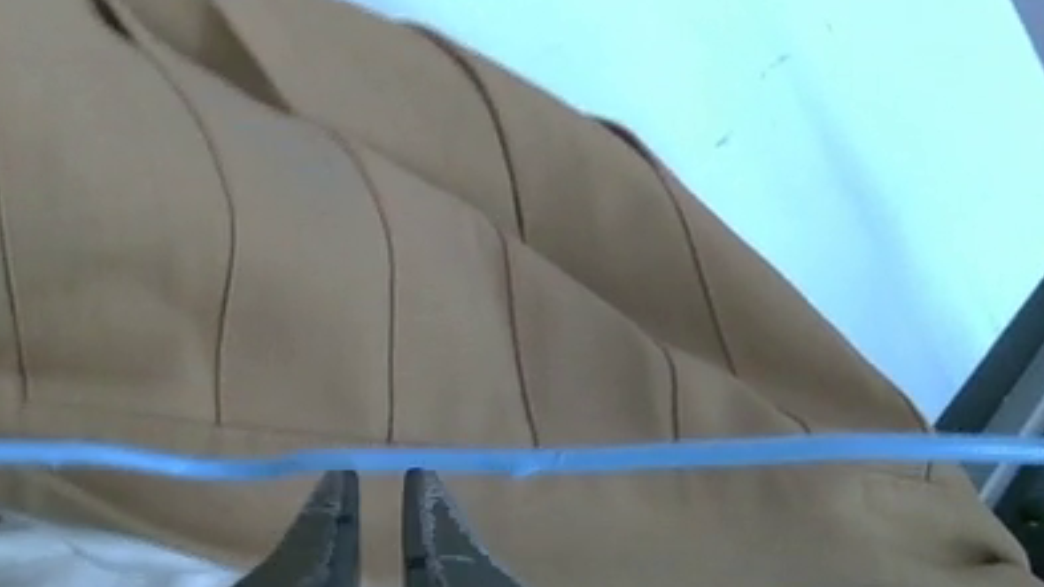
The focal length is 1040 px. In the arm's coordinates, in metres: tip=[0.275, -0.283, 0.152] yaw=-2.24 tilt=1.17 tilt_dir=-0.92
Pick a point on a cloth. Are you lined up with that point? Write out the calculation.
Cloth: pixel (14, 184)
Where the gripper would land if lowered vertically: (228, 523)
Offset right in the image: about -0.043 m
Offset up in the image: about 0.061 m
Image right, in the arm's axes = (cos(yaw), sin(yaw)) = (cos(-2.24), sin(-2.24)) = (-0.620, -0.784)
Image up, in the arm's axes = (-sin(yaw), cos(yaw)) = (0.784, -0.620)
Move = offset right * image right + offset up * image up = -0.043 * (-0.620, -0.784) + 0.061 * (0.784, -0.620) = (0.074, -0.004) m
Target = tip + move = (0.275, -0.283) + (0.074, -0.004) = (0.349, -0.287) m
Distance to move = sqrt(0.074^2 + (-0.004)^2) = 0.074 m
Lined up (within 0.02 m)? 0.074 >= 0.02, so no
